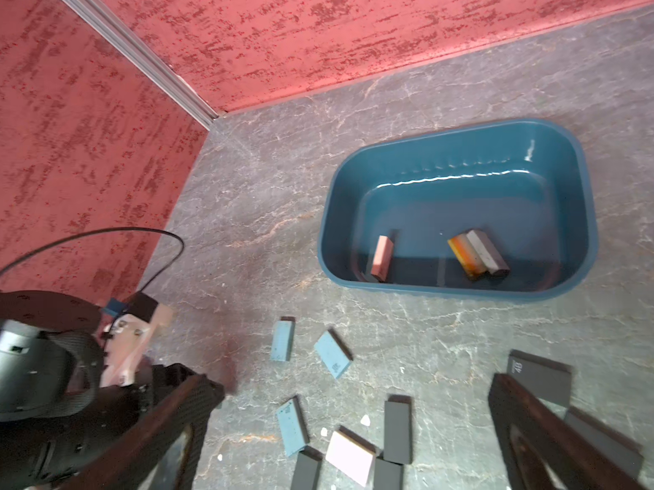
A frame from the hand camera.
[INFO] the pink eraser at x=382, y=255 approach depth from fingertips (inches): 8.4
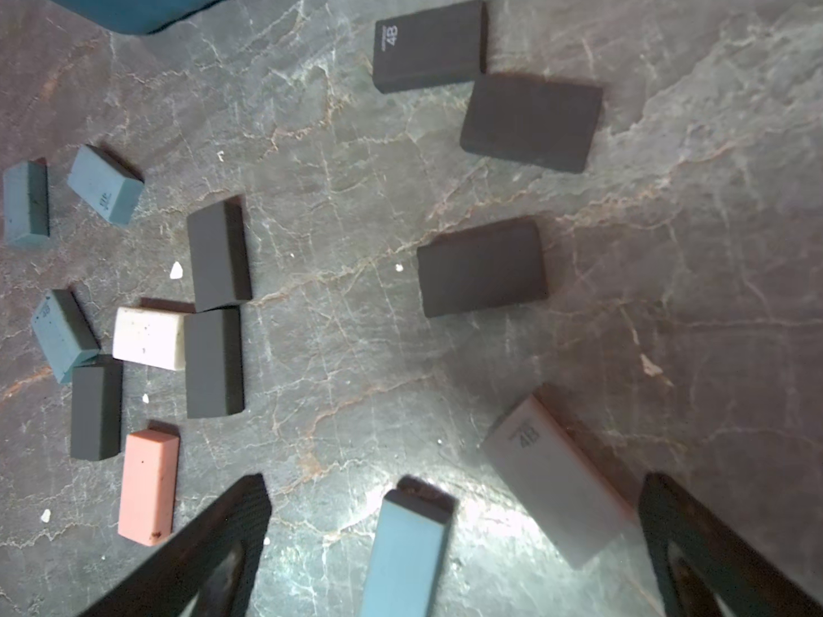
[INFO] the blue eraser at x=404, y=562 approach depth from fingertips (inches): 0.6
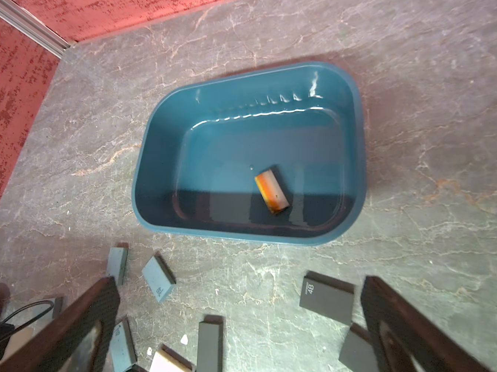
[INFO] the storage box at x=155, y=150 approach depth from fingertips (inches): 8.7
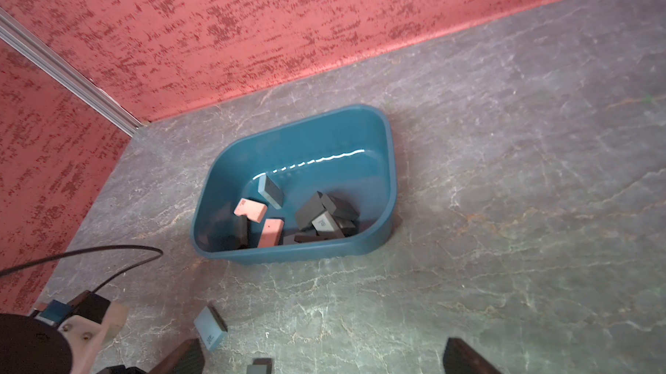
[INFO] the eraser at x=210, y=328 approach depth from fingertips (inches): 5.6
